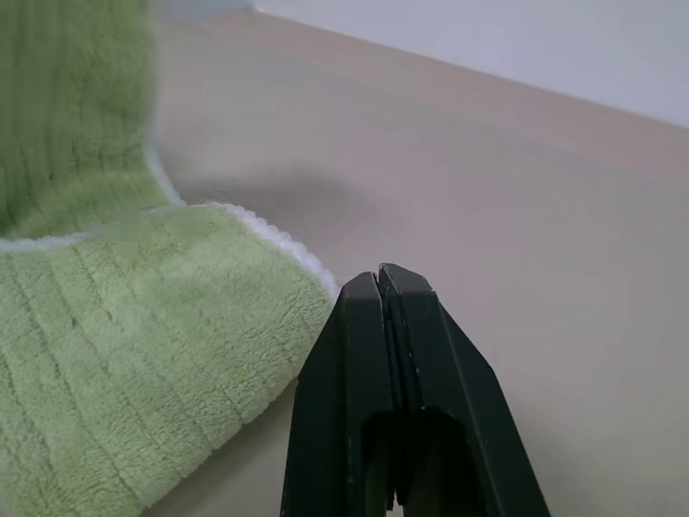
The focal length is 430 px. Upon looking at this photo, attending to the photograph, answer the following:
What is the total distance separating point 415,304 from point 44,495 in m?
0.092

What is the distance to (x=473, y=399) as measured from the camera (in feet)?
0.198

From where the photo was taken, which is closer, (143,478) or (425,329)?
(425,329)

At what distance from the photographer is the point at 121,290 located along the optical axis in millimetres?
126

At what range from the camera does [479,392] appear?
61mm

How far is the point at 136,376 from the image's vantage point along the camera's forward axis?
0.108 metres

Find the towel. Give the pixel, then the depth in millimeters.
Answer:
(107, 365), 110 millimeters

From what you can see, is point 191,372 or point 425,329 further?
point 191,372

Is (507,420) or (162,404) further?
(162,404)

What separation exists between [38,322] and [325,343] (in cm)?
9.6

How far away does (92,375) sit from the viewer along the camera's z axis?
10.8 centimetres

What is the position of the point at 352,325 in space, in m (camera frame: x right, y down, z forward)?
(0.002, 0.011, 0.070)

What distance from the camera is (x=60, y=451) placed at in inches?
3.81

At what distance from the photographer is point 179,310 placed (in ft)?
0.397

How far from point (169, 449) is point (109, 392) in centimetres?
2.1

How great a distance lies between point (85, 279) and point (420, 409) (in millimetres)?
113

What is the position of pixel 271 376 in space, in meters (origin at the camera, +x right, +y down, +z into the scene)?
(-0.018, 0.031, 0.111)

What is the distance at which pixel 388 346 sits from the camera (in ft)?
0.226
